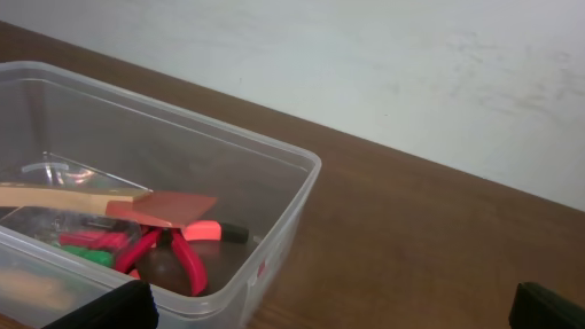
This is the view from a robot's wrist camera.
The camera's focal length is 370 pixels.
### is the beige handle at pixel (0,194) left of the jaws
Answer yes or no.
Yes

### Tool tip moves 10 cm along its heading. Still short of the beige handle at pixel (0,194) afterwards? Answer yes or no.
Yes

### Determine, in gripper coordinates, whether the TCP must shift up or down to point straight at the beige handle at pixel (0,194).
Down

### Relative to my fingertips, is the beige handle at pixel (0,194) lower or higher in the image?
Higher

